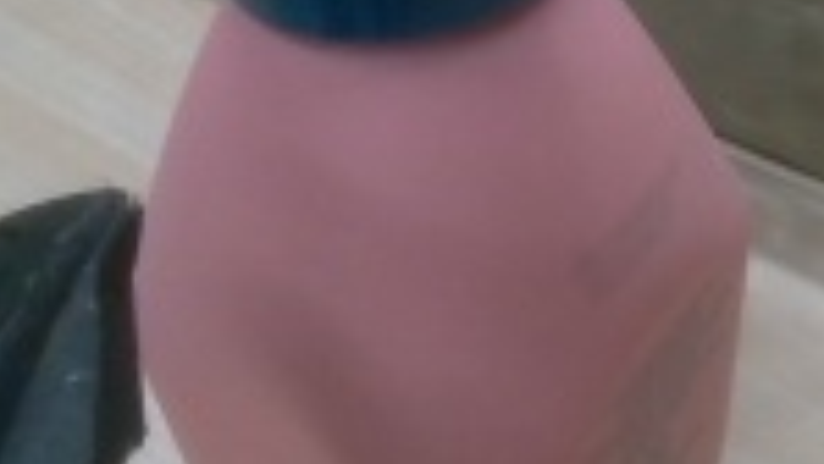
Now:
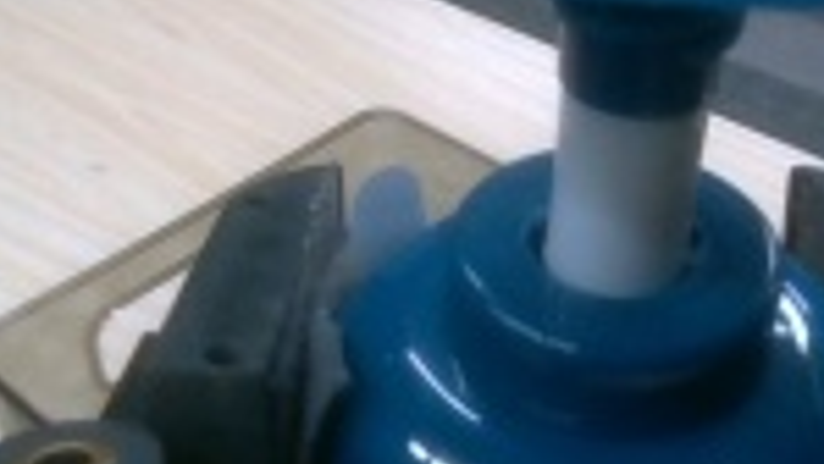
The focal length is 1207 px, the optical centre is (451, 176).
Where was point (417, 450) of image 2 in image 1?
moved
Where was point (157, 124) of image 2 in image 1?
out of view
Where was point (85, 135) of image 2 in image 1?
out of view
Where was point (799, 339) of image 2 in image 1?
on the gripper
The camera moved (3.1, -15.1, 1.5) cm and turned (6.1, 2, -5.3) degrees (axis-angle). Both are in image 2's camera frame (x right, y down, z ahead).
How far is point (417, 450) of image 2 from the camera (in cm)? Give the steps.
Same point in image 1: it moved, so can't triangulate
Depth by eye ≈ 7.3 cm
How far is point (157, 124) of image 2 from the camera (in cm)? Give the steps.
Same point in image 1: out of view, so can't triangulate
Depth by eye ≈ 51.5 cm
